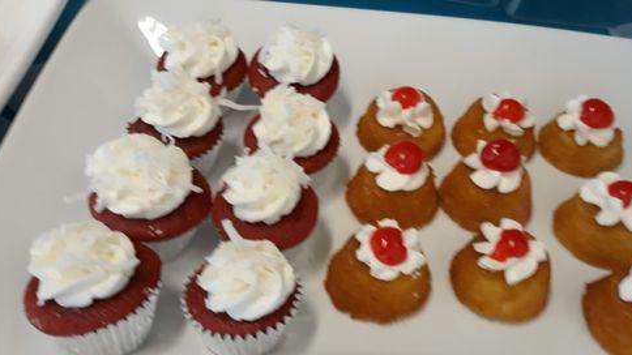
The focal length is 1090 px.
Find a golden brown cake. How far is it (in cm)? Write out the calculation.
Pixel: (379, 274)
Opposite edges: (333, 303), (419, 248)
Size in pixels = sqrt((419 - 333)^2 + (303 - 248)^2) = 102 px
True size: about 5.5 cm
Distance from the camera = focal length * true size / size in pixels = 1090 * 5.5 / 102 = 58.8 cm
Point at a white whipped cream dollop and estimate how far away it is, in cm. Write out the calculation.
Pixel: (81, 264)
Opposite edges: (29, 272), (133, 255)
Size in pixels = sqrt((133 - 29)^2 + (272 - 255)^2) = 105 px
True size: about 5.1 cm
Distance from the camera = focal length * true size / size in pixels = 1090 * 5.1 / 105 = 52.9 cm
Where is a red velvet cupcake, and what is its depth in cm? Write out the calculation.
Pixel: (92, 290)
Opposite edges: (38, 238), (144, 339)
Size in pixels = sqrt((144 - 38)^2 + (339 - 238)^2) = 146 px
True size: about 7.1 cm
Distance from the camera = focal length * true size / size in pixels = 1090 * 7.1 / 146 = 53.0 cm
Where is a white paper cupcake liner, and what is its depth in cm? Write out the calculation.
Pixel: (243, 342)
Opposite edges: (203, 341), (284, 332)
Size in pixels = sqrt((284 - 203)^2 + (341 - 332)^2) = 81 px
True size: about 4.1 cm
Distance from the camera = focal length * true size / size in pixels = 1090 * 4.1 / 81 = 55.2 cm
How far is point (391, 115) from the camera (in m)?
0.653
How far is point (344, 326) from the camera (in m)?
0.592
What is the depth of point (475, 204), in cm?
62.7
